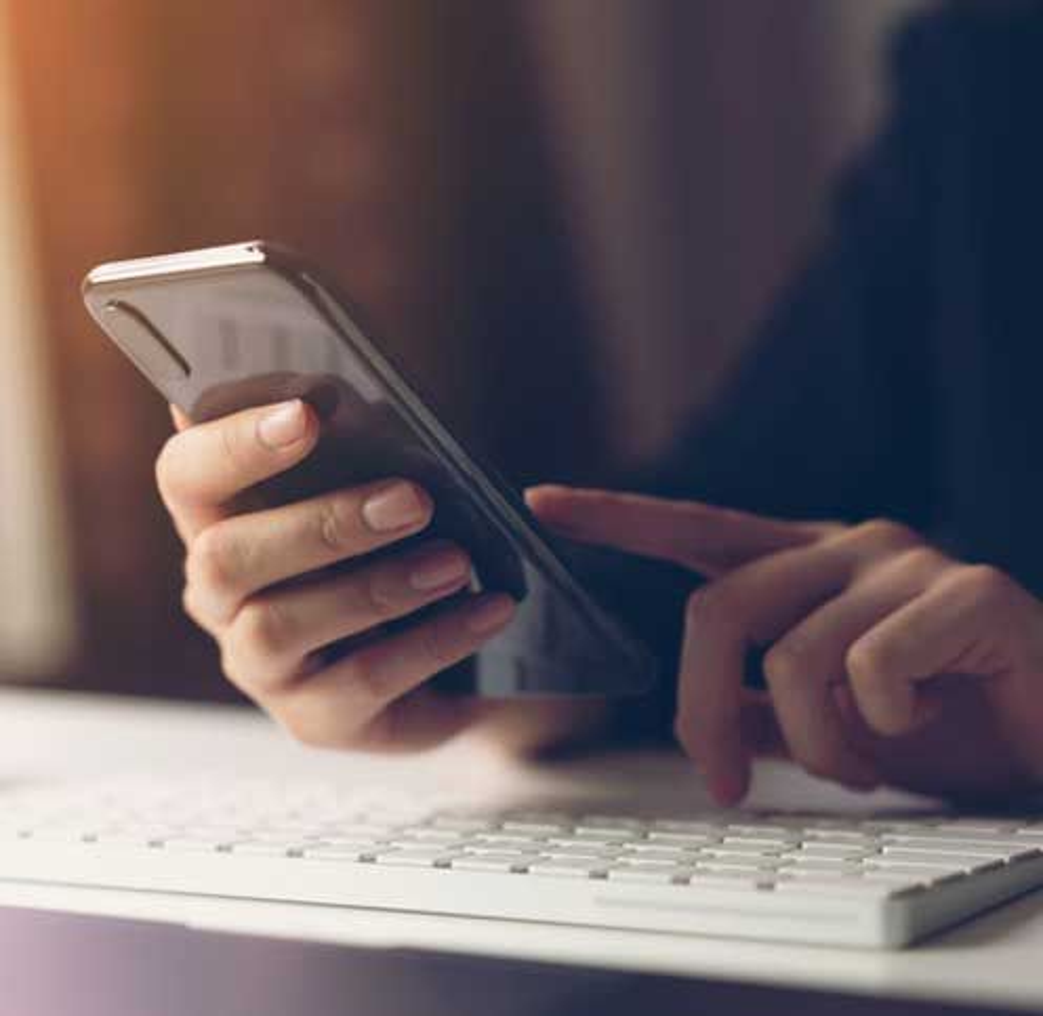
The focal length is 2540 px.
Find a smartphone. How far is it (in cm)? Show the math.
Position in the image: (362, 436)
Endpoints: (139, 259), (640, 693)
Span in the image = √((640 - 139)² + (693 - 259)²) = 663 px
Real span ≈ 15.7 cm
Depth = focal length · real span / span in the image = 2540 · 15.7 / 663 = 60.1 cm
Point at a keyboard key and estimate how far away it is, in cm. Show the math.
Position in the image: (844, 888)
Endpoints: (774, 886), (917, 890)
Span in the image = √((917 - 774)² + (890 - 886)²) = 143 px
Real span ≈ 2.8 cm
Depth = focal length · real span / span in the image = 2540 · 2.8 / 143 = 49.7 cm
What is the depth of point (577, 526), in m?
0.71
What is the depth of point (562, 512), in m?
0.71
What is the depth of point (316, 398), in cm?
60.3
